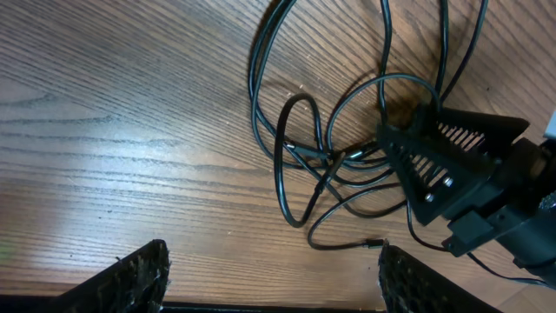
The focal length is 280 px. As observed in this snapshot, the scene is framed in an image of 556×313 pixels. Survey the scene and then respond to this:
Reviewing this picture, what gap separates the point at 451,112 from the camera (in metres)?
0.233

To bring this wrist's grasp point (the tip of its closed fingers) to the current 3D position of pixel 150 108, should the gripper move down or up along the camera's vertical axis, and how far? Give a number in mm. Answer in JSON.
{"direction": "up", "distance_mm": 67}

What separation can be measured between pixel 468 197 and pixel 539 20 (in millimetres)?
189

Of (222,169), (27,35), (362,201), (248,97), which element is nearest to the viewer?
(27,35)

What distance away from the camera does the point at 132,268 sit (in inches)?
2.85

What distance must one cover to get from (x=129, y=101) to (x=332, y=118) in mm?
152

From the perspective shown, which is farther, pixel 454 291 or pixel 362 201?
pixel 362 201

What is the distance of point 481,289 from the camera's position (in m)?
0.645

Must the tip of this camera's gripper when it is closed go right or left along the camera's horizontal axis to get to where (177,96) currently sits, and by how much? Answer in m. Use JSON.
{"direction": "left", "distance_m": 0.068}

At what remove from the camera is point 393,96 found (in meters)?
0.245

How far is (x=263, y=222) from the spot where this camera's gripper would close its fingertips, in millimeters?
198

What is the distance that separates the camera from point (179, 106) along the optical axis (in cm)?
19.5

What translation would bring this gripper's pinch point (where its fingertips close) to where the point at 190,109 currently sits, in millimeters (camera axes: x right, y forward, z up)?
(-61, 104, 67)

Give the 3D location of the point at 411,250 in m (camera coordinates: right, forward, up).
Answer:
(0.201, 0.427, -0.143)

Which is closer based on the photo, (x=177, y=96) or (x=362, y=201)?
(x=177, y=96)

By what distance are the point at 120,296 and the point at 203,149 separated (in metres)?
0.160

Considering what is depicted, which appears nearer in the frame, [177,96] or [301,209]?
[177,96]

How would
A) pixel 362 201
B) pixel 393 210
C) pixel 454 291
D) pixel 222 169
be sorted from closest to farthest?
1. pixel 454 291
2. pixel 222 169
3. pixel 362 201
4. pixel 393 210

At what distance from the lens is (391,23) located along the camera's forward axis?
0.203 metres

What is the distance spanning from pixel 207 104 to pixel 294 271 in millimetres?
256

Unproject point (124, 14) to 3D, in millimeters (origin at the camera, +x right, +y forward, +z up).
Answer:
(-86, 156, 80)

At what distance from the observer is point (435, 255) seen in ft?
1.517

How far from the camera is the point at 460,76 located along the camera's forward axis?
25.4cm

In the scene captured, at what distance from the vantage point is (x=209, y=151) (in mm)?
223

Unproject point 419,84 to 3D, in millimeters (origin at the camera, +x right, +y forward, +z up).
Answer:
(123, 246, 63)

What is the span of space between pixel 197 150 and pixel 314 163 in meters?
0.107

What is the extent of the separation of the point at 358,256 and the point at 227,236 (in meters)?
0.200
